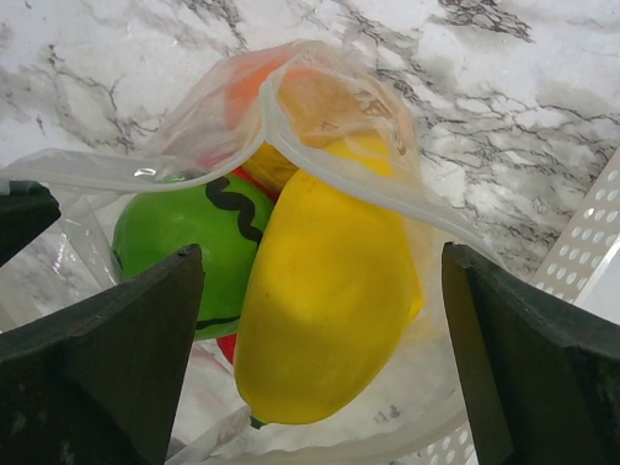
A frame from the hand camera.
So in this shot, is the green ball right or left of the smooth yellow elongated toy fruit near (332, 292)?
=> left
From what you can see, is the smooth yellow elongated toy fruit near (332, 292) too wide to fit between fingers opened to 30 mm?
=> Yep.
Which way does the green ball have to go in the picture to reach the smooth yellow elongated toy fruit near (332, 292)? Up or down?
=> down
